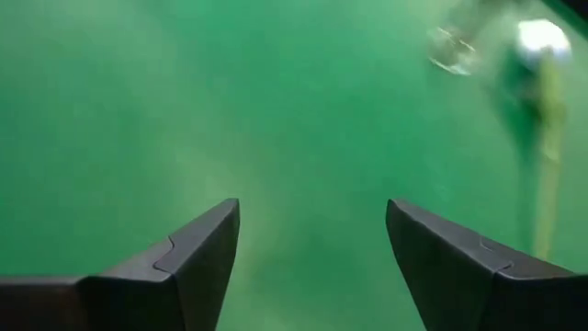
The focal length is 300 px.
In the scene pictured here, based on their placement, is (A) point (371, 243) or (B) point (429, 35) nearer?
(A) point (371, 243)

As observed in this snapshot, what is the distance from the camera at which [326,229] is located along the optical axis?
257 mm

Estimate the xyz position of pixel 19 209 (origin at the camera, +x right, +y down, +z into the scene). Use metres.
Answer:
(-0.247, 0.042, 0.268)

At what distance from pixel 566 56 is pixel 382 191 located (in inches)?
9.14

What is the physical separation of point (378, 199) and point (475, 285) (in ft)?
0.659

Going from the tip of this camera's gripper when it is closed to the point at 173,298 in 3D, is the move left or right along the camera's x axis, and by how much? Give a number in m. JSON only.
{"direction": "left", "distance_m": 0.033}

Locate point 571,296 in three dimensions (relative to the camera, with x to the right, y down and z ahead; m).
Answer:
(0.043, 0.020, 0.045)

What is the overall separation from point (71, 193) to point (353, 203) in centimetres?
25.6

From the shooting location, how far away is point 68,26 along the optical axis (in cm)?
32.0

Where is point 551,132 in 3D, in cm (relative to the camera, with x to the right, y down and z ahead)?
(24.0, -2.8, 27.3)

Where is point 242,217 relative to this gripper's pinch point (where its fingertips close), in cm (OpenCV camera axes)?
(-5.5, 2.9, 15.2)

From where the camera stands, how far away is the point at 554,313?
0.048 meters

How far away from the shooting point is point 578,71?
287mm

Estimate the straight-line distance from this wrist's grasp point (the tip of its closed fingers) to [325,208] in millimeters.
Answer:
155

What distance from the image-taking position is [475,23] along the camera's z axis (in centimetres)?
30.6

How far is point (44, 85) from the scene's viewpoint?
301 millimetres

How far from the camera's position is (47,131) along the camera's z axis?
0.288m

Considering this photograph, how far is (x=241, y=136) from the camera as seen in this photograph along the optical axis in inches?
11.07

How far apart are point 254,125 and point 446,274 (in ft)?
0.758

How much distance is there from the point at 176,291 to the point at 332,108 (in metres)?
0.250

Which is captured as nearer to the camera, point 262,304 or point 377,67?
point 262,304

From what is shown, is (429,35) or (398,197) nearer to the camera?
(398,197)

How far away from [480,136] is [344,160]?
13.0 cm

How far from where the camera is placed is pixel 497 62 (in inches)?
11.55

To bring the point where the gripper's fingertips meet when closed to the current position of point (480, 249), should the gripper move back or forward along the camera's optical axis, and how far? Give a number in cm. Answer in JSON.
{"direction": "back", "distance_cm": 4.1}
